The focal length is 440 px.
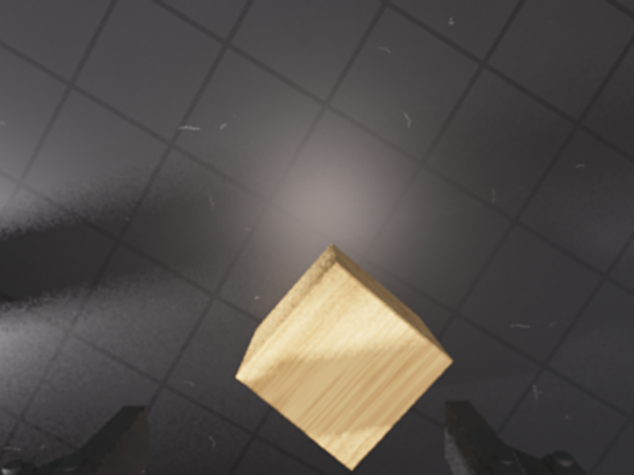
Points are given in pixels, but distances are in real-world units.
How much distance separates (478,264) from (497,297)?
0.059 feet

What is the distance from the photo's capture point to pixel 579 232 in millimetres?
201

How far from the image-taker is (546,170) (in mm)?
198

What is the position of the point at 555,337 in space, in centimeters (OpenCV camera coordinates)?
(11.2, 4.7, 20.6)

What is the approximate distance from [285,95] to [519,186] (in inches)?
4.41

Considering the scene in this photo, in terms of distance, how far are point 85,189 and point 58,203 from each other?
0.55 inches

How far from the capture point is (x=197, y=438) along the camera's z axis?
0.213m

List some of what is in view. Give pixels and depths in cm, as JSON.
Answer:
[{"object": "block", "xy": [342, 358], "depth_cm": 15.3}]

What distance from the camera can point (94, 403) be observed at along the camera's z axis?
0.211 m

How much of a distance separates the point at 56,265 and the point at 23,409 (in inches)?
2.85

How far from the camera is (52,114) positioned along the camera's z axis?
19.6 centimetres

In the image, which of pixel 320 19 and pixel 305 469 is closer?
pixel 320 19

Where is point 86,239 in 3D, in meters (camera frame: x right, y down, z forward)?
(-0.105, 0.001, 0.202)

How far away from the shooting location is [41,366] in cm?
20.9

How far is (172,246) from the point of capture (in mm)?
202

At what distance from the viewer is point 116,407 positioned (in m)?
0.211
